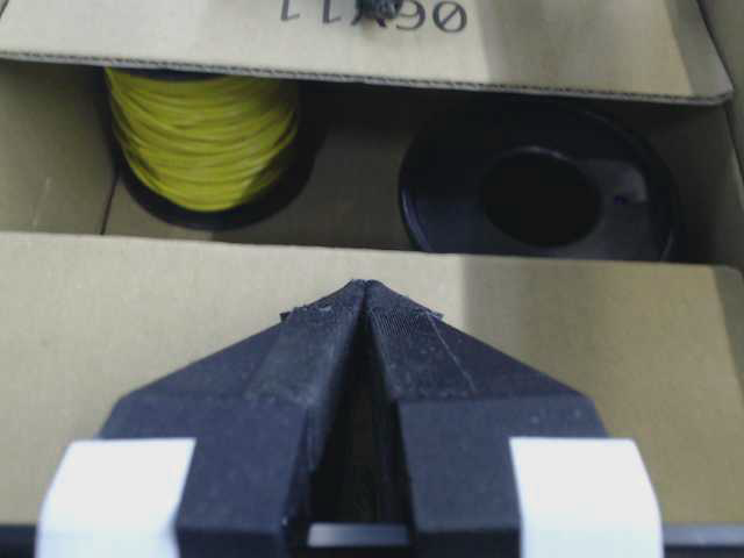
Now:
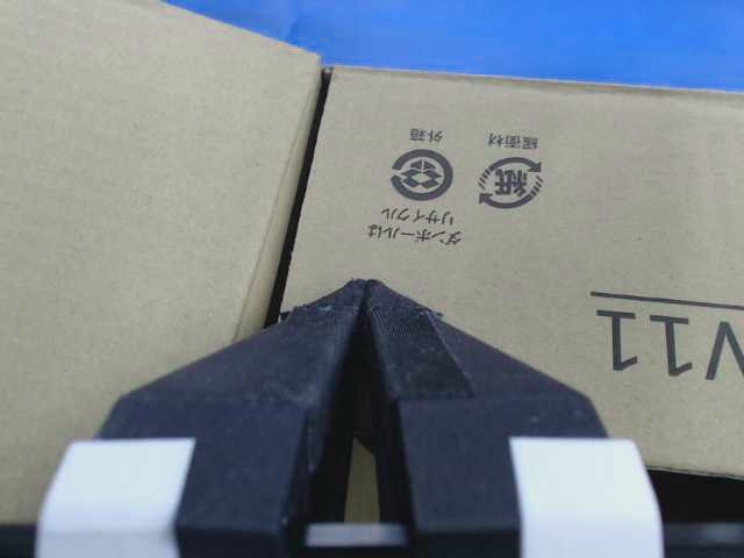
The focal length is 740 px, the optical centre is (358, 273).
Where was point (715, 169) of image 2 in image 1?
out of view
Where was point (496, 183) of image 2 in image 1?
out of view
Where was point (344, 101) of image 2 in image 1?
out of view
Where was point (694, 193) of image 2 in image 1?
out of view
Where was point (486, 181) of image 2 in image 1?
out of view
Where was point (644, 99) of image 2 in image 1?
out of view
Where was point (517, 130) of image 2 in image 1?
out of view
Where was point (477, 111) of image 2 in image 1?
out of view
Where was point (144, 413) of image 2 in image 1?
on the gripper
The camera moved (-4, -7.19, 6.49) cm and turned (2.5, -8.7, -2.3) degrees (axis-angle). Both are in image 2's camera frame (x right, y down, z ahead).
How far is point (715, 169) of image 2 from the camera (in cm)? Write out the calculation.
Match in image 1: out of view, so can't triangulate
Estimated depth ≈ 18.1 cm
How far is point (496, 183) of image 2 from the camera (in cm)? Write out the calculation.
Match in image 1: out of view, so can't triangulate
Estimated depth ≈ 18.1 cm
